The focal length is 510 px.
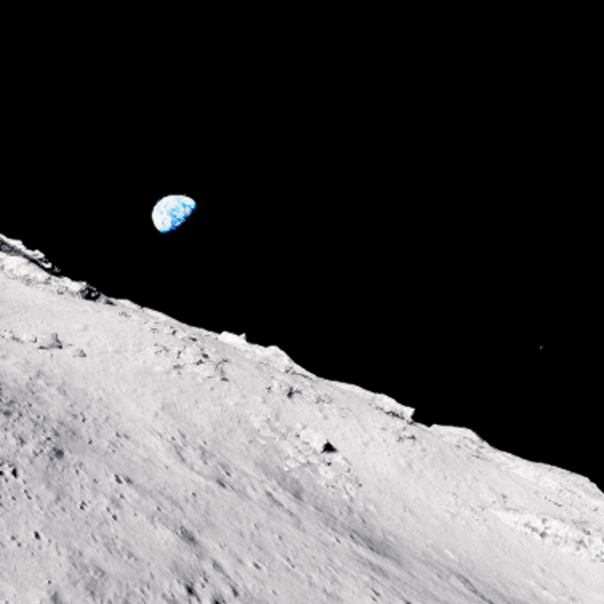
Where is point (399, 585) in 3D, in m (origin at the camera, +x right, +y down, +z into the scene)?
(4.65, 13.53, 22.57)

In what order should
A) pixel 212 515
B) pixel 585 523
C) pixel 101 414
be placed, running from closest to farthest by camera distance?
pixel 212 515
pixel 101 414
pixel 585 523

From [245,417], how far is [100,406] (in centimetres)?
1190

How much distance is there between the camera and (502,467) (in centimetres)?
5744

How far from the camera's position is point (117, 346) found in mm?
44815

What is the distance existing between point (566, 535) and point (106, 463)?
127 feet

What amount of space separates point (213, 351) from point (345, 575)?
35285 millimetres

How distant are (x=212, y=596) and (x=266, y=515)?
970 cm

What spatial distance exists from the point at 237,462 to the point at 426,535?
14620 millimetres

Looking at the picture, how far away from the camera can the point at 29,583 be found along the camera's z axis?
12470 mm

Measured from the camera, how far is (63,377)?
34.2 metres

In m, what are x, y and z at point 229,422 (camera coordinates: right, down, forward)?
(-5.25, 9.31, 38.11)

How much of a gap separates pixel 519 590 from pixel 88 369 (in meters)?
33.6

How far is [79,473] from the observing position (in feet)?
64.9

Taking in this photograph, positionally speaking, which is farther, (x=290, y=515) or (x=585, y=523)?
(x=585, y=523)

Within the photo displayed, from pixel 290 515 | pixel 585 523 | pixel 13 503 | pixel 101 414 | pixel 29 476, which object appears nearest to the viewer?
pixel 13 503

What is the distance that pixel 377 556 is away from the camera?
2572 centimetres

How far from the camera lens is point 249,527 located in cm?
2167

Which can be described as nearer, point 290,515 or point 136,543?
point 136,543

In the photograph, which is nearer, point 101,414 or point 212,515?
point 212,515

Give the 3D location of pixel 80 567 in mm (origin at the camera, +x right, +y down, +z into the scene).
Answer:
(-6034, 7423, 13882)

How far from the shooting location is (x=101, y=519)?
1691 cm

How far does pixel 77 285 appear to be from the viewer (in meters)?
59.1
